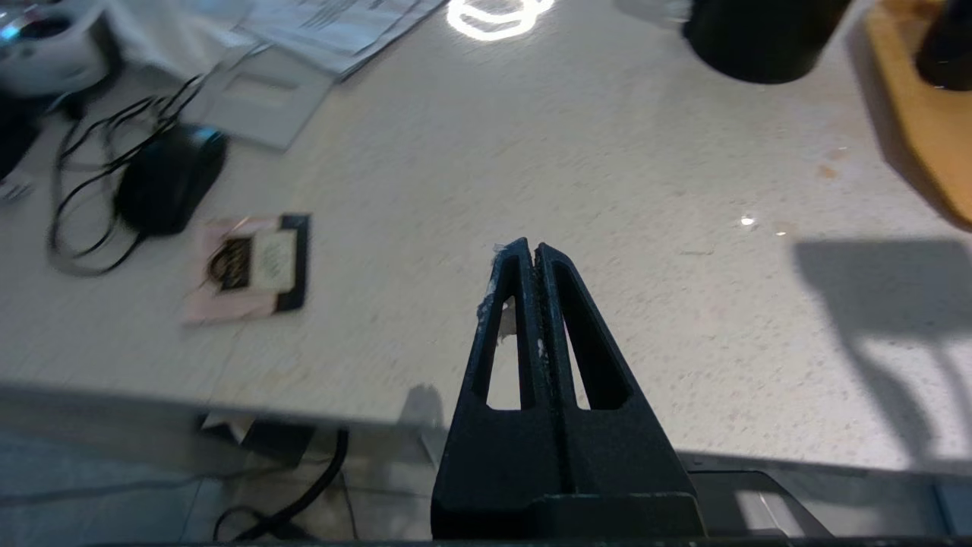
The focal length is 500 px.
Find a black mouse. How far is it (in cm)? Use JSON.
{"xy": [173, 169], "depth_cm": 39.7}
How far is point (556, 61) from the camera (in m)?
0.50
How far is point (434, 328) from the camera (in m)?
0.36
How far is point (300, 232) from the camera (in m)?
0.39
